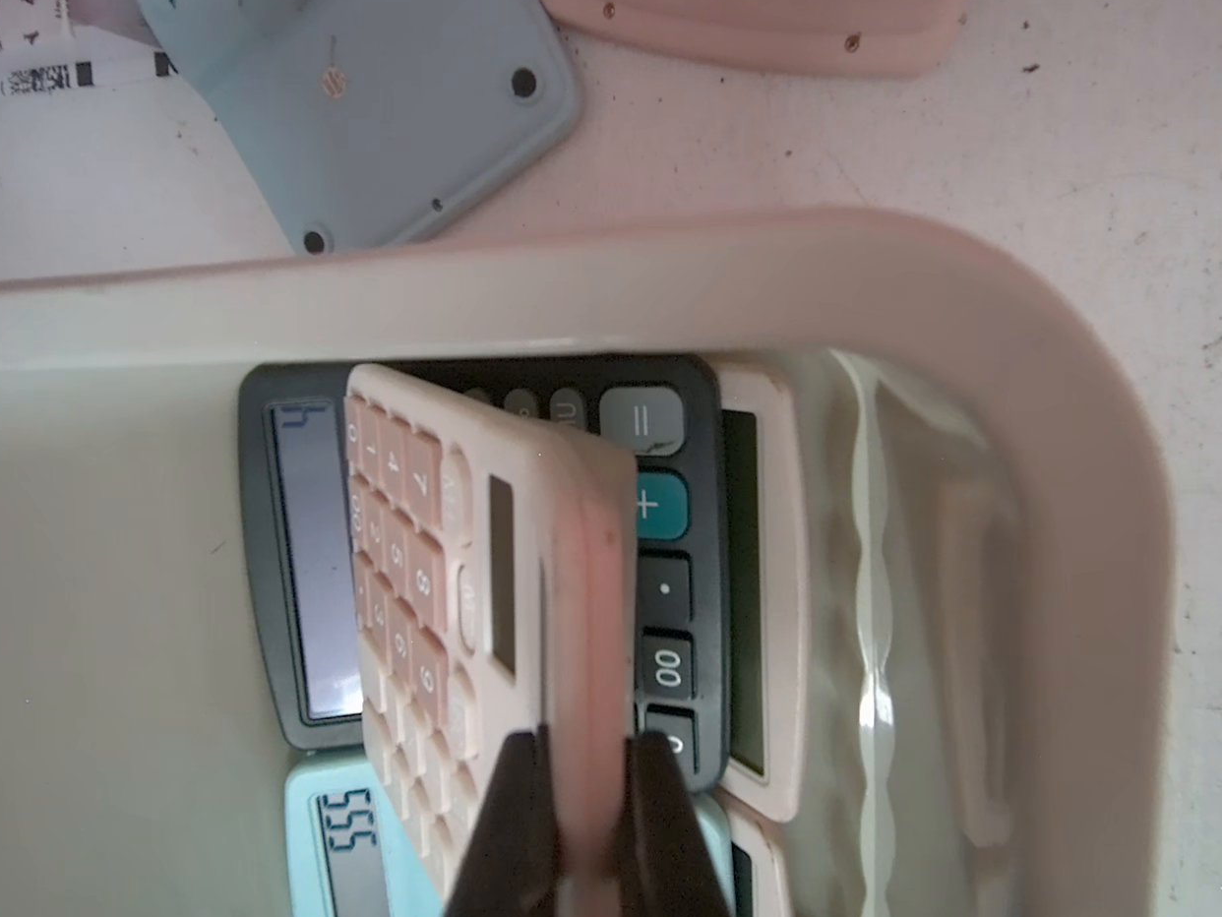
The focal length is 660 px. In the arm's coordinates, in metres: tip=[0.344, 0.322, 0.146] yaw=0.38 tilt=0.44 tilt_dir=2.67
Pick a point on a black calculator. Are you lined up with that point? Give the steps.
Black calculator: pixel (667, 581)
Where the gripper would land: (604, 772)
Error right in the image ≈ -0.009 m, after correcting for the viewing angle (in raw pixels, the point is right of the landing spot)
Error up in the image ≈ -0.008 m, after correcting for the viewing angle (in raw pixels, the point is above the landing spot)
Image right, in the arm's axes = (cos(yaw), sin(yaw)) = (cos(0.38), sin(0.38)) = (0.929, 0.371)
Image up, in the arm's axes = (-sin(yaw), cos(yaw)) = (-0.371, 0.929)
Move = error right · image right + error up · image up = -0.009 · (0.929, 0.371) + (-0.008) · (-0.371, 0.929) = (-0.005, -0.011) m
New position = tip + move = (0.344, 0.322) + (-0.005, -0.011) = (0.339, 0.311) m
Distance to move = √((-0.005)² + (-0.011)²) = 0.012 m
Lined up (within 0.02 m)? 0.012 < 0.02, so yes
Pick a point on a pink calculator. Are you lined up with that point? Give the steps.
Pink calculator: pixel (496, 561)
Where the gripper would land: (604, 772)
Error right in the image ≈ -0.020 m
Error up in the image ≈ 0.024 m
Image right, in the arm's axes = (cos(yaw), sin(yaw)) = (cos(0.38), sin(0.38)) = (0.929, 0.371)
Image up, in the arm's axes = (-sin(yaw), cos(yaw)) = (-0.371, 0.929)
Move = error right · image right + error up · image up = -0.020 · (0.929, 0.371) + 0.024 · (-0.371, 0.929) = (-0.027, 0.015) m
New position = tip + move = (0.344, 0.322) + (-0.027, 0.015) = (0.317, 0.337) m
Distance to move = √((-0.027)² + 0.015²) = 0.031 m
Lined up (within 0.02 m)? 0.031 ≥ 0.02, so no
